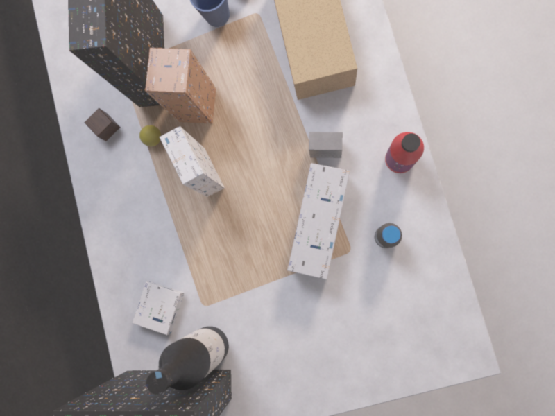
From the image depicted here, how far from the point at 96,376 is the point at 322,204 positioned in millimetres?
768

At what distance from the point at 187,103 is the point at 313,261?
1.183 feet

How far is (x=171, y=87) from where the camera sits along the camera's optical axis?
2.757 feet

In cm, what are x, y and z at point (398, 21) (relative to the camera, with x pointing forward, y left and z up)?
(184.7, -44.3, 68.1)

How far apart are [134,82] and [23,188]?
0.46 metres

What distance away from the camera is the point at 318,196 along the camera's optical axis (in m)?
0.92

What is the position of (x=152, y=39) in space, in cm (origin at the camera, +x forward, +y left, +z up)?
(97.7, 24.2, 32.5)

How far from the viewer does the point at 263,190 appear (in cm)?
100.1

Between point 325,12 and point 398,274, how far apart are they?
507mm

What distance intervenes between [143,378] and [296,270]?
1.113 feet

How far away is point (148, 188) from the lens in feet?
3.37

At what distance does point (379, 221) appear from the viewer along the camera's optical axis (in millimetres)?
972

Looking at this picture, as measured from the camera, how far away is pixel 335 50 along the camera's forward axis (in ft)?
3.02

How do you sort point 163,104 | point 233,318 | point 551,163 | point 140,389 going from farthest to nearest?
point 551,163 → point 233,318 → point 163,104 → point 140,389

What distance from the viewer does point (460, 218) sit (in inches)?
68.95

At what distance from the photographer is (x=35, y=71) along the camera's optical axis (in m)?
1.39

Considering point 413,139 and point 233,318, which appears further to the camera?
point 233,318

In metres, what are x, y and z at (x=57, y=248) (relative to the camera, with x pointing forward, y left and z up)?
(1.248, 0.544, -0.100)

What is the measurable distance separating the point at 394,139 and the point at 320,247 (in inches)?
9.11

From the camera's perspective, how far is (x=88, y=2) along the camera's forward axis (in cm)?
76.9

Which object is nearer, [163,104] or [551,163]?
[163,104]

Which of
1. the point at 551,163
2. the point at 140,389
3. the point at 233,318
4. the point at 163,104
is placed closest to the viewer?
the point at 140,389
